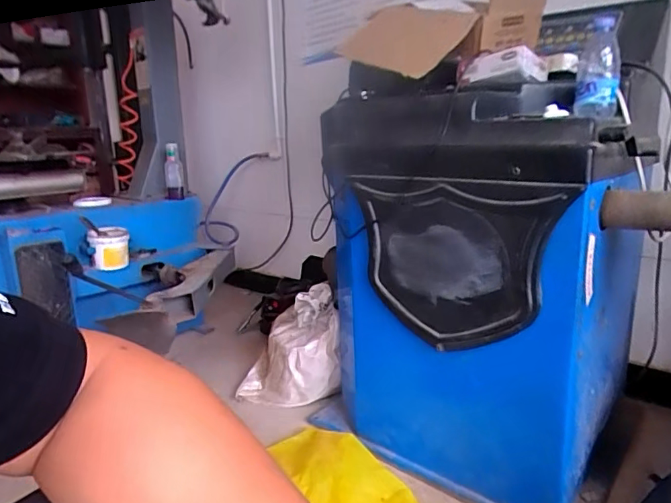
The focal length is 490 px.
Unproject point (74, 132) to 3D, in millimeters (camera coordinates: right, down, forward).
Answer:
(-1263, -577, 2345)

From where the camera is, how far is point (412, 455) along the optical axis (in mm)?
1095

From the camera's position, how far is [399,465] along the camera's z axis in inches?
43.49

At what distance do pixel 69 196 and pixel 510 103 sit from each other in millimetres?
1428

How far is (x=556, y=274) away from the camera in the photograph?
0.790 m

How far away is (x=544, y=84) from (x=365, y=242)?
0.469 m

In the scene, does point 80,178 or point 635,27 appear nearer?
point 635,27

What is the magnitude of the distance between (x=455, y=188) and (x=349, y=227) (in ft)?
1.002

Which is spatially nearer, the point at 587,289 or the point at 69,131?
the point at 587,289

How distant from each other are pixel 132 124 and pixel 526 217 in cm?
161.7

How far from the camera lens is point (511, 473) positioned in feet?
3.060

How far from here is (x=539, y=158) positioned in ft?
2.649

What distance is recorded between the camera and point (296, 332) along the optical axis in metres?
1.406

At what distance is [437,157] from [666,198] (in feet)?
1.207

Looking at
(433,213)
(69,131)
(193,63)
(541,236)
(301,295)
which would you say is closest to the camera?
(541,236)

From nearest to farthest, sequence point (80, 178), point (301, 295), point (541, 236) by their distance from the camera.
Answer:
point (541, 236) → point (301, 295) → point (80, 178)

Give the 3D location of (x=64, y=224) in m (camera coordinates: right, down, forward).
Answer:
(-0.815, -0.081, 1.456)

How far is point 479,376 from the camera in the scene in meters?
0.930

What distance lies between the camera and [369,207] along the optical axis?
99.9 cm

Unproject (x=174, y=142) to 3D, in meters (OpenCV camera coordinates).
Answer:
(-0.574, -0.391, 1.727)

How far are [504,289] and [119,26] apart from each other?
1.649 meters

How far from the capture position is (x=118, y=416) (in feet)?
0.836

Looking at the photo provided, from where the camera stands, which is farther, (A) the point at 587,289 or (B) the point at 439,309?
(B) the point at 439,309
